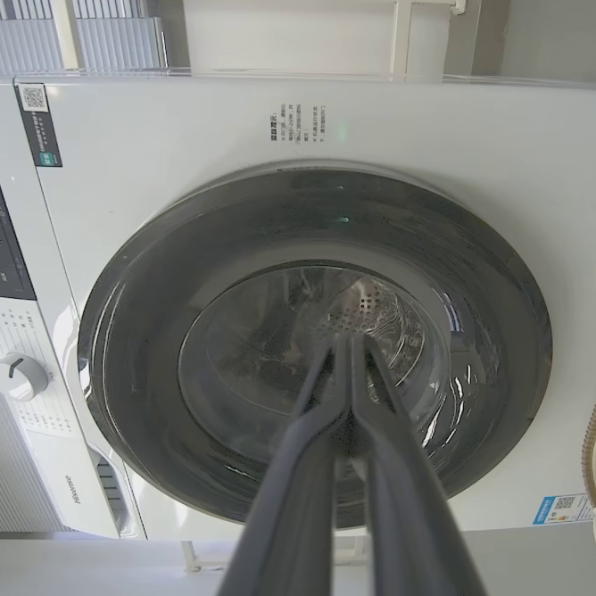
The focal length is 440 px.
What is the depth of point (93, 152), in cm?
37.0
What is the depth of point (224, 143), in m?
0.370
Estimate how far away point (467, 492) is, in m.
0.584
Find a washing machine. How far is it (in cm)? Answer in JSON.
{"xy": [192, 222], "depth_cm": 34.1}
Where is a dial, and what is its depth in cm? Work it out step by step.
Pixel: (18, 371)
Opposite edges: (3, 358), (34, 396)
Size in the image = sqrt((34 - 3)^2 + (396 - 358)^2) = 49 px
True size ≈ 5.2 cm
Depth = focal length * true size / size in the image = 440 * 5.2 / 49 = 46.7 cm
